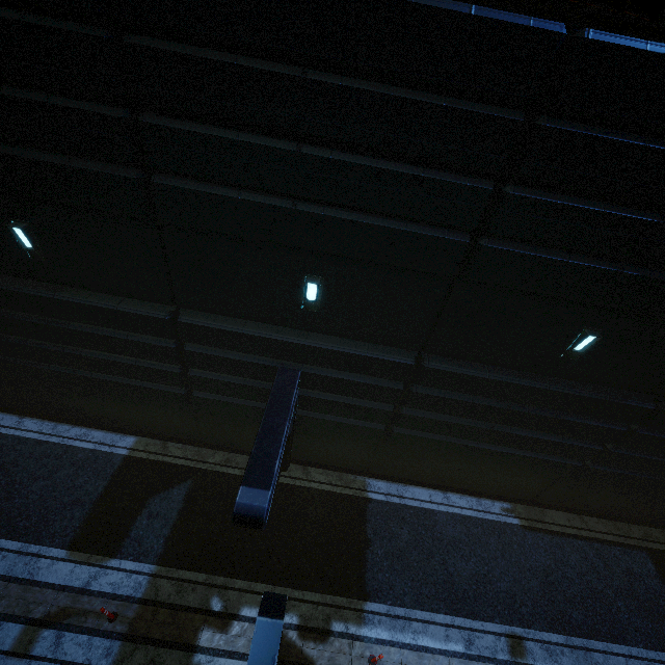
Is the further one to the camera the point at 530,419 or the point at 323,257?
the point at 530,419

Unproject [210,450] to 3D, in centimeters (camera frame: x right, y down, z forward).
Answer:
(-429, 415, 1169)

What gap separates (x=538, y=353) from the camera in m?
7.67

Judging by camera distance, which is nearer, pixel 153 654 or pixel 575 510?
pixel 153 654

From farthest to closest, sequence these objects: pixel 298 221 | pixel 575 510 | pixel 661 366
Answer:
1. pixel 575 510
2. pixel 661 366
3. pixel 298 221

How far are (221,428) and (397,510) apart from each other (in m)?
6.47

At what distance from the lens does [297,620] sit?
8641 mm

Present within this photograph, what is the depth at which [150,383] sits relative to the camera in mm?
9703

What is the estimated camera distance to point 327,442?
10.9 meters

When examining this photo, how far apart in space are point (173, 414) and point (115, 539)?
361cm

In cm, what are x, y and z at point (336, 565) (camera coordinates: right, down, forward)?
(11, 678, 966)

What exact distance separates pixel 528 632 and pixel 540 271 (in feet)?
32.8

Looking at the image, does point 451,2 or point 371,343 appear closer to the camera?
point 451,2

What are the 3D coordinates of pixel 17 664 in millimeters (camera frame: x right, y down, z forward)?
(-6976, 7344, 7355)

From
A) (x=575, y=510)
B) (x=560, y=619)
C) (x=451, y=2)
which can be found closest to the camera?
(x=451, y=2)

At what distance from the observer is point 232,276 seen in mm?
7203

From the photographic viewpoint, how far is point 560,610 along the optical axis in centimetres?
967

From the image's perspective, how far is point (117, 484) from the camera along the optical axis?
34.1 ft

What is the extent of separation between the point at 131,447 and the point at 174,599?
4902 mm

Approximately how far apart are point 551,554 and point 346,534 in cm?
675

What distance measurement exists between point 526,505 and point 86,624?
13457mm

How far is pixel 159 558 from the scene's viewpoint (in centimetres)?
916

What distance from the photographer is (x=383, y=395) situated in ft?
29.0
